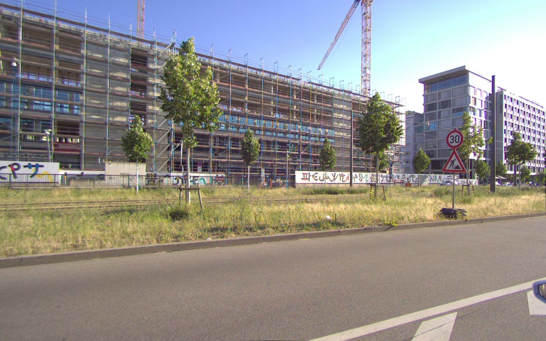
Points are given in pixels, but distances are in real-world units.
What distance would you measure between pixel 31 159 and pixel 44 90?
1069cm

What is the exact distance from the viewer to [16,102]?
32.1 m

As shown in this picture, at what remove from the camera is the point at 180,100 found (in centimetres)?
917

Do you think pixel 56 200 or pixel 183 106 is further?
pixel 56 200

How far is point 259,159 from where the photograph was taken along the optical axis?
4976 centimetres

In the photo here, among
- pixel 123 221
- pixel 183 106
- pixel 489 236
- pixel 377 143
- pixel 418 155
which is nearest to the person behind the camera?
pixel 489 236

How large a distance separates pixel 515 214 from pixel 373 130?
6.86 metres

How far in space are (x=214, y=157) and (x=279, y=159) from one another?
12463 millimetres

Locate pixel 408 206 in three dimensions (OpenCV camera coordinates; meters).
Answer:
(5.61, 1.36, 11.79)

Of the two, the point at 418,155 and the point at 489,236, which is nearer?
the point at 489,236

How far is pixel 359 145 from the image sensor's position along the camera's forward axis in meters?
15.0

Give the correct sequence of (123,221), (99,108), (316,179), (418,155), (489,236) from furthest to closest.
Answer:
(316,179)
(418,155)
(99,108)
(123,221)
(489,236)

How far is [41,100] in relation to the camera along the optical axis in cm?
3559

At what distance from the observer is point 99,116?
3816 centimetres

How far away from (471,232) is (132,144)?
2284 centimetres

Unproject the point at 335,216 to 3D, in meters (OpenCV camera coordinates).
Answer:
(1.67, 1.17, 7.80)

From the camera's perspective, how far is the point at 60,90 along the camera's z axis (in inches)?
1356

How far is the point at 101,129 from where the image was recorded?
126 feet

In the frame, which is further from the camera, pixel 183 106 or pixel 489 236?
pixel 183 106

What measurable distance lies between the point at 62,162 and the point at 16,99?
30.4 ft

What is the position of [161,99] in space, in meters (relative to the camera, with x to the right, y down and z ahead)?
(-3.73, -2.32, 9.23)

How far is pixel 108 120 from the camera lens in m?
38.8

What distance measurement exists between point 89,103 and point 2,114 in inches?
362
